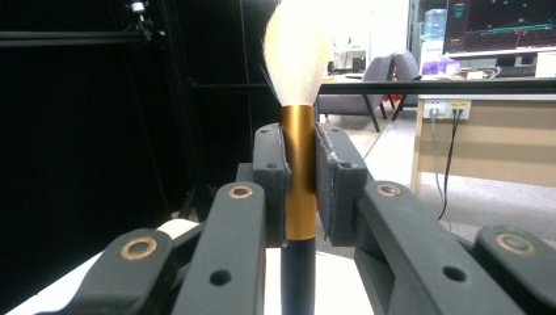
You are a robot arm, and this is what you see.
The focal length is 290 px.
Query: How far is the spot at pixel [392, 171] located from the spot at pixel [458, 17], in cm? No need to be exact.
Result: ~113 cm
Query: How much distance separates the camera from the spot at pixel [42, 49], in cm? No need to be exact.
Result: Looks like 85 cm.
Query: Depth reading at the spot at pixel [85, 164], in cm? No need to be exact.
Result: Depth: 99 cm.
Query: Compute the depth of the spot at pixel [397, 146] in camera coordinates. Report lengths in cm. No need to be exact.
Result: It's 265 cm away.
